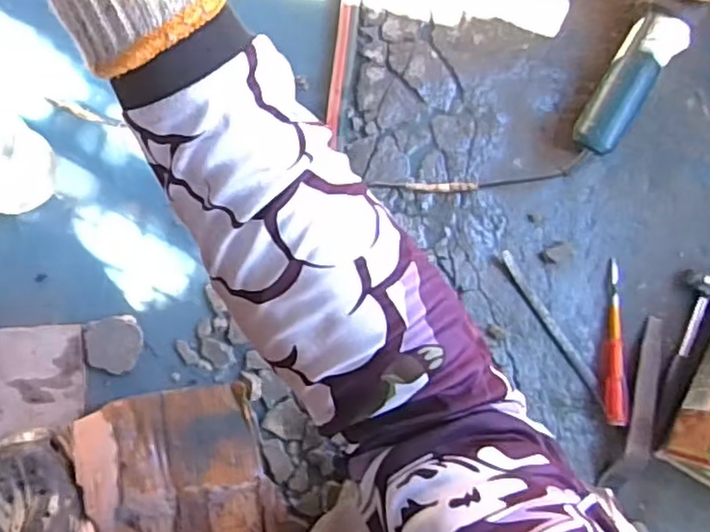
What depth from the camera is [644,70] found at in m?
0.812

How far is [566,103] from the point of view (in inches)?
33.80

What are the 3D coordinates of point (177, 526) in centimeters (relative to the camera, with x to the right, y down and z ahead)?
(-20.0, 29.0, 72.5)

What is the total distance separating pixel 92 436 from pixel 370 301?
513mm

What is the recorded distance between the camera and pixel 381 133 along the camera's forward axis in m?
0.813

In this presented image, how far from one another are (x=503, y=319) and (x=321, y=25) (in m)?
0.431

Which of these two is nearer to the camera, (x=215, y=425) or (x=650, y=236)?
(x=215, y=425)

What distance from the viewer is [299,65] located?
82.4 centimetres

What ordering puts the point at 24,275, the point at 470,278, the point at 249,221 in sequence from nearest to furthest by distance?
the point at 249,221 → the point at 24,275 → the point at 470,278

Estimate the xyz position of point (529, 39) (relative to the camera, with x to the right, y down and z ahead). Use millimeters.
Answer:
(220, -290, 855)

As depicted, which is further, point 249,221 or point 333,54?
point 333,54

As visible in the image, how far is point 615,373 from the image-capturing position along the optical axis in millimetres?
827

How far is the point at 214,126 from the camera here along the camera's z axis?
243 mm

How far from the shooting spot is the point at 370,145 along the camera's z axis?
0.812m

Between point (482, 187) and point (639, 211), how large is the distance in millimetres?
211

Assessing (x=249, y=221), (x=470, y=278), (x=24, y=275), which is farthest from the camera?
(x=470, y=278)

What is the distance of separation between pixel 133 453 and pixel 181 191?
542mm

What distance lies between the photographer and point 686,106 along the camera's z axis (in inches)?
35.06

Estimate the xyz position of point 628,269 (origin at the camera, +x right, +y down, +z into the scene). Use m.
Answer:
(0.339, 0.004, 0.844)

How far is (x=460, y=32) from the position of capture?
0.842 m

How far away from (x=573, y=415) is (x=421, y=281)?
61.7cm

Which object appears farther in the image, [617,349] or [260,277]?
[617,349]

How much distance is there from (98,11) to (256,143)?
0.070m
